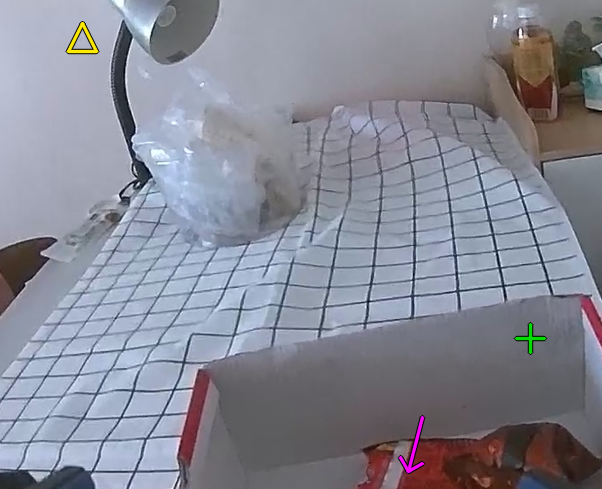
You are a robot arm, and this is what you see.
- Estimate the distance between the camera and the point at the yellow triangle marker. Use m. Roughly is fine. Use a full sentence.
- The point at the yellow triangle marker lies at roughly 1.20 meters from the camera.
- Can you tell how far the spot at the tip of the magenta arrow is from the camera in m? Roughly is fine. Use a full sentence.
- Looking through the camera, the spot at the tip of the magenta arrow is about 0.42 meters away.
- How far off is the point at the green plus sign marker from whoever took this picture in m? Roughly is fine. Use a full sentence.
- From the lens, the point at the green plus sign marker is about 0.44 meters away.
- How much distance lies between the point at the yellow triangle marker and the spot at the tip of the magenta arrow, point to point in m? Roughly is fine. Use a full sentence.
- A string stretched from the point at the yellow triangle marker to the spot at the tip of the magenta arrow would measure 1.09 meters.
